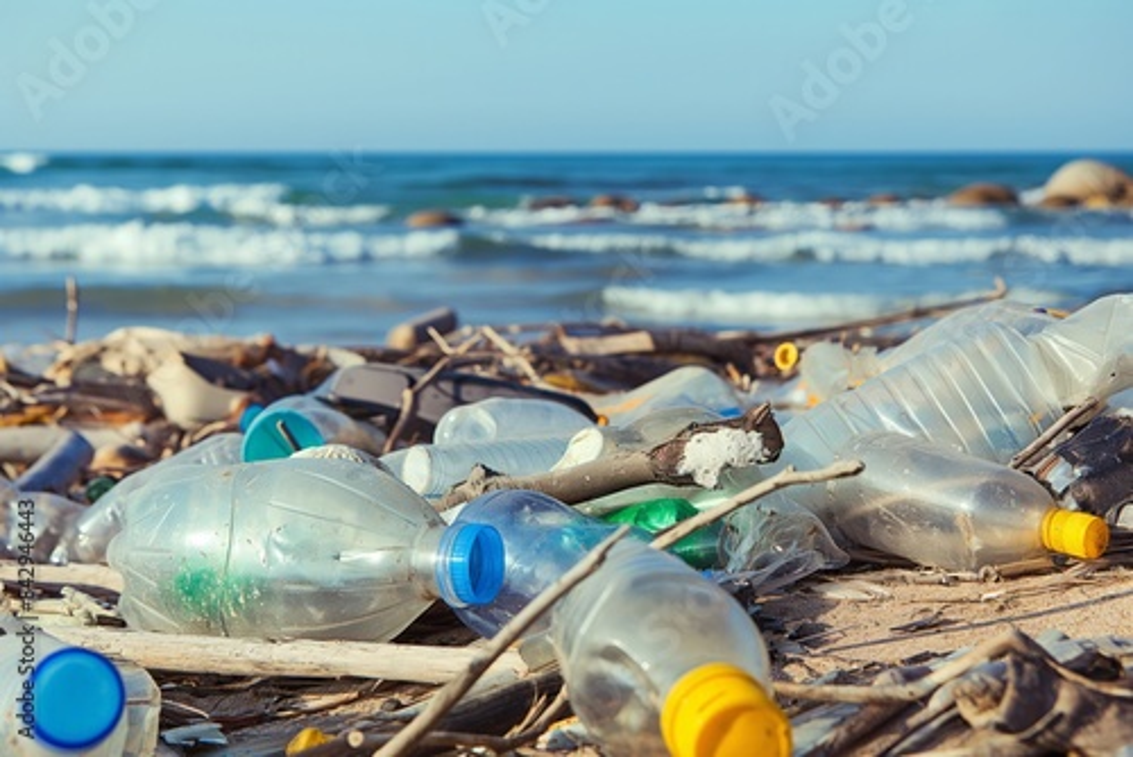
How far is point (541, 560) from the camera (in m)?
2.182
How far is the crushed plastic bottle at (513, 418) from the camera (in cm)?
343.0
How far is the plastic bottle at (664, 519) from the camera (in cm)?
241.2
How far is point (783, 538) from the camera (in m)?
2.453
